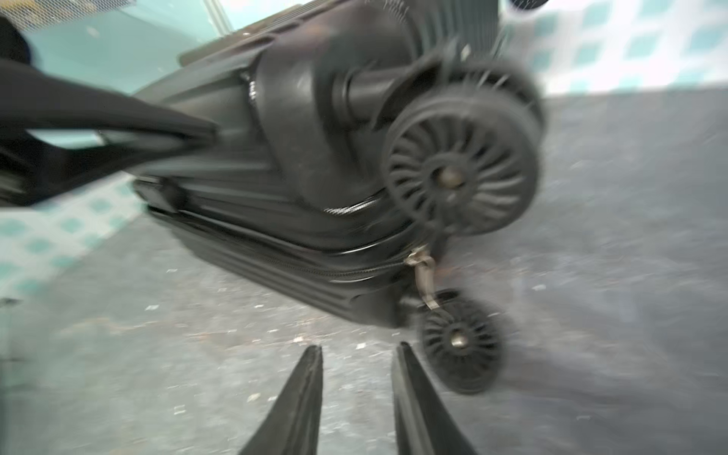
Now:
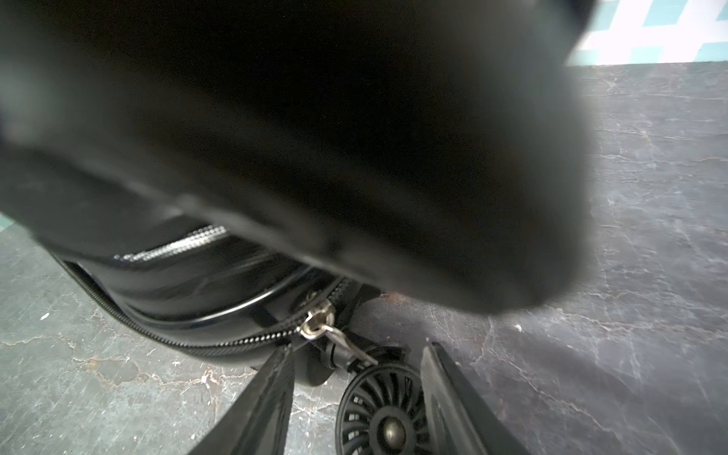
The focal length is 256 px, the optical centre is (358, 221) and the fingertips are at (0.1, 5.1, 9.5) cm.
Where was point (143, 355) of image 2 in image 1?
[244, 327]
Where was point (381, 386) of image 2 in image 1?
[448, 311]
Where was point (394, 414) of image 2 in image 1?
[458, 329]
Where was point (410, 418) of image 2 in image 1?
[468, 331]
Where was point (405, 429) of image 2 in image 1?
[466, 338]
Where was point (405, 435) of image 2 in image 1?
[468, 340]
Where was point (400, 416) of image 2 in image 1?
[462, 330]
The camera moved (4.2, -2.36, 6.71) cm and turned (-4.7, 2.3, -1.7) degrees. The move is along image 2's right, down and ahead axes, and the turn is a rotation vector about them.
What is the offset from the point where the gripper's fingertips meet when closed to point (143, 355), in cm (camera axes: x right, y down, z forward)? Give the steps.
Match in image 1: (244, 327)
Lens distortion: small
With the camera's turn undone = (244, 327) rotated by (4.7, -2.3, 1.7) degrees = (232, 301)
Shift in x = 232 − 143 = 89 px
Pixels from centre = 232 − 358 = -126 px
Depth = (focal length × move right − pixels from centre × move ahead) ÷ shift = (256 × 4.2 − (-126) × 6.71) ÷ 89 = (1075.2 − (-845.46)) ÷ 89 = 1920.66 ÷ 89 = 21.6 cm
Right of the camera ≈ -18.2 cm
Down from the camera ≈ 10.6 cm
Offset = (right, down, depth) − fingertips = (-18.2, 10.6, 21.6) − (0.1, 5.1, 9.5) = (-18.3, 5.5, 12.1) cm
Would the fingertips close on that exact spot? no
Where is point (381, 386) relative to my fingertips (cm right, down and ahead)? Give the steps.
Match in image 1: (448, 311)
Lens distortion: small
With the camera's turn undone = (448, 311) rotated by (4.7, -2.3, 1.7) degrees = (432, 289)
Shift in y = 289 − 386 = -97 px
Pixels from centre = 289 − 221 = 68 px
Depth = (focal length × move down − pixels from centre × move ahead) ÷ shift = (256 × (-2.36) − 68 × 6.71) ÷ (-97) = (-604.16 − 456.28) ÷ (-97) = -1060.44 ÷ (-97) = 10.9 cm
Right of the camera ≈ 1.0 cm
Down from the camera ≈ 6.6 cm
Offset = (right, down, depth) − fingertips = (1.0, 6.6, 10.9) − (0.1, 5.1, 9.5) = (0.9, 1.5, 1.4) cm
Would the fingertips close on that exact spot? no
